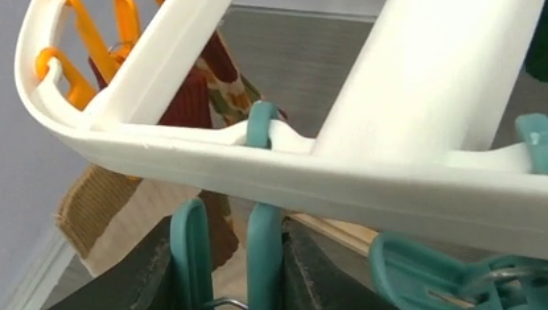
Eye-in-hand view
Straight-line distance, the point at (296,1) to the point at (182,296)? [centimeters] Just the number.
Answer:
72.5
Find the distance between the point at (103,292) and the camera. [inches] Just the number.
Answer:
3.6
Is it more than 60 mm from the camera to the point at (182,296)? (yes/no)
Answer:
Yes
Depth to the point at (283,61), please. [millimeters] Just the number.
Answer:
731
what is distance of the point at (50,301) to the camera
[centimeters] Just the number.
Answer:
60.7
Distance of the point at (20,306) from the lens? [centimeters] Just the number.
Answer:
63.2
